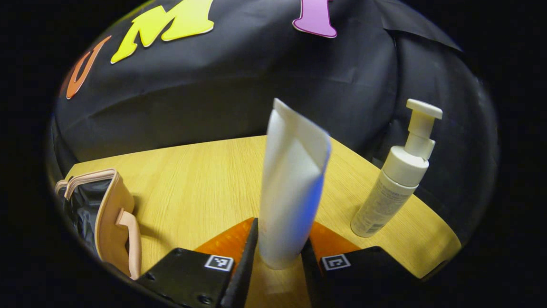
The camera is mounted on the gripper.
Operator: How much more remote from the camera is pixel (336, 77) than pixel (182, 228)?
A: 0.248 m
B: 0.502 m
C: 0.353 m
Robot: A
Operator: Pixel (337, 183) vs pixel (282, 89): is the first one farther from the camera?
A: No
B: Yes
Robot: A
Operator: Could you work out the distance between pixel (182, 228) and pixel (282, 89)?
A: 0.451 m
B: 0.711 m
Robot: A
Operator: From the camera's point of view, is pixel (257, 152) or pixel (159, 215) farther away?
A: pixel (257, 152)
B: pixel (159, 215)
Robot: A
Operator: Estimate the distance that separates pixel (159, 215) and pixel (170, 160).
A: 0.439 m
B: 0.205 m
Robot: B
Operator: What is the distance between the camera and pixel (170, 160)?
A: 0.209 m
B: 0.348 m
C: 0.126 m
Robot: B
